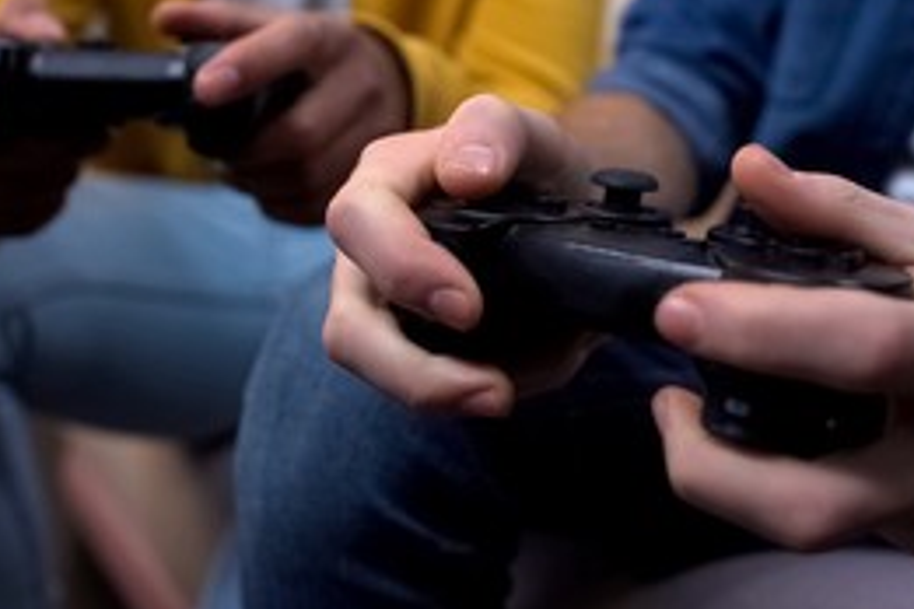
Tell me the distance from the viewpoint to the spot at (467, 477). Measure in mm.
612 mm
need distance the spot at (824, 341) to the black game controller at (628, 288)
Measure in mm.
62 mm
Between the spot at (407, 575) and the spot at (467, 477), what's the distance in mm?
47 mm
